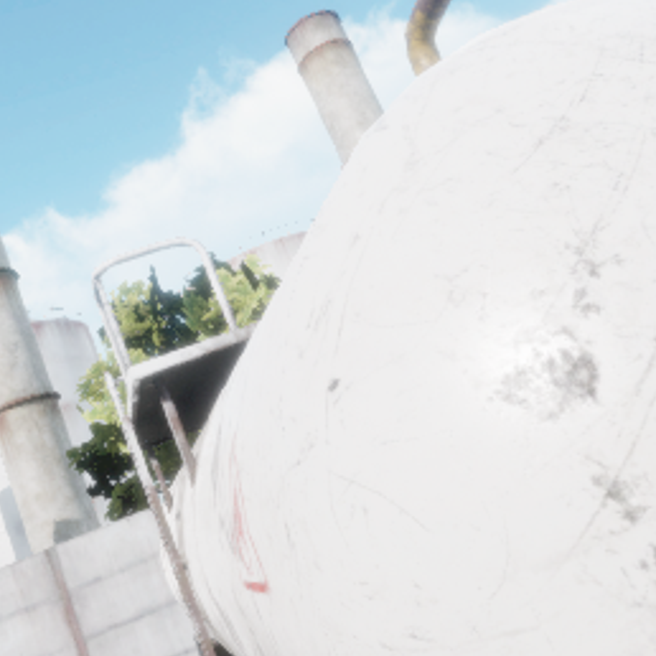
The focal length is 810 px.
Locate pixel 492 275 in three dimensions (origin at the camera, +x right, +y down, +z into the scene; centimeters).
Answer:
(38, -13, 201)

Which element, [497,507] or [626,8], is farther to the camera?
[626,8]

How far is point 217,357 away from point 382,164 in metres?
3.73

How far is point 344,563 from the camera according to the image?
2.14 metres

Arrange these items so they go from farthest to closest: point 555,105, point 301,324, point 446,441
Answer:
1. point 301,324
2. point 555,105
3. point 446,441

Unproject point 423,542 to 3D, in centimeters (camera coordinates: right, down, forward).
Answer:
(21, 51, 199)

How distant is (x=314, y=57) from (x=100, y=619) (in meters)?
65.9

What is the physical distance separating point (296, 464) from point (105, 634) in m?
15.1

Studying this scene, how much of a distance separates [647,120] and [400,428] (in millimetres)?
959

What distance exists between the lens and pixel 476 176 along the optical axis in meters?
2.17

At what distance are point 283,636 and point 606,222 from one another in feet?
6.22

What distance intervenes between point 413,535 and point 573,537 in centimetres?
37

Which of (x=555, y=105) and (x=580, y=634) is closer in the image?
(x=580, y=634)

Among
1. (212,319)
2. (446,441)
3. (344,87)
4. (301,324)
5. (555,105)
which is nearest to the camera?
(446,441)

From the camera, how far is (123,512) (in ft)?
66.6

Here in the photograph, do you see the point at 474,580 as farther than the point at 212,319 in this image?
No

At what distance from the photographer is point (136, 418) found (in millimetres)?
6768

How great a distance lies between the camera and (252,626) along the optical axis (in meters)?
3.78

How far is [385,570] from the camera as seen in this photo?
2.06m

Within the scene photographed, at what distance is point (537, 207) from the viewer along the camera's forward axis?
6.69 feet

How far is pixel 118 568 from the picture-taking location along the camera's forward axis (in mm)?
15995

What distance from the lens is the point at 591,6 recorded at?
261 centimetres

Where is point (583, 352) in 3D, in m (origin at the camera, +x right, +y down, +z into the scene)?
(0.55, 0.05, 1.87)
